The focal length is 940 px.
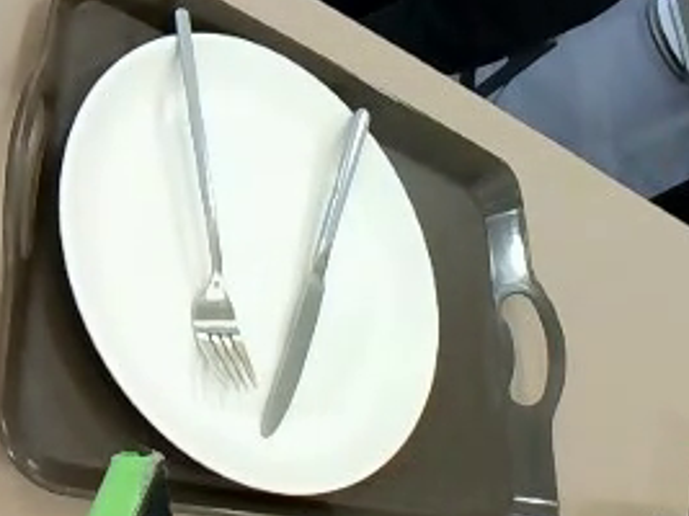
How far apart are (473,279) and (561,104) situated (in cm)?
212.8

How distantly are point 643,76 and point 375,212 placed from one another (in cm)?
291.8

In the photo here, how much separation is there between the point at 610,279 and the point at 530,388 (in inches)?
7.45

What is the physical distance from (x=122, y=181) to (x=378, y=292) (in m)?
0.177

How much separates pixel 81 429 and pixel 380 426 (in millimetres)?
177

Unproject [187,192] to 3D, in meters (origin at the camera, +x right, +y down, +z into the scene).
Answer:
(-0.081, -0.033, 0.474)

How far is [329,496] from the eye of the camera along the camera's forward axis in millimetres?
494

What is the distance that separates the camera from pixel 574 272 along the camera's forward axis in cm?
76.8

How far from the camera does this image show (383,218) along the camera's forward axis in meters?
0.575

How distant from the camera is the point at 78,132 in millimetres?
426

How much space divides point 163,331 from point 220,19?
0.642ft

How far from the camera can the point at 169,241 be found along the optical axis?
0.458 m

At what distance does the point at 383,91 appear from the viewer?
1.993ft

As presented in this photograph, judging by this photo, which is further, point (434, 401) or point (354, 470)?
point (434, 401)

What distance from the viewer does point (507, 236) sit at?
681mm

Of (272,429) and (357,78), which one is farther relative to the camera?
(357,78)

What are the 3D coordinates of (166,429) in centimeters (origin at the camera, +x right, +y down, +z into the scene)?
(-8.0, 7.7, 40.9)

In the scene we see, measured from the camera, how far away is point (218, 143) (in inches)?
19.61

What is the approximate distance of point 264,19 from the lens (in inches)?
22.97

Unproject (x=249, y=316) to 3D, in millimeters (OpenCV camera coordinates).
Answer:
(-50, 30, 483)
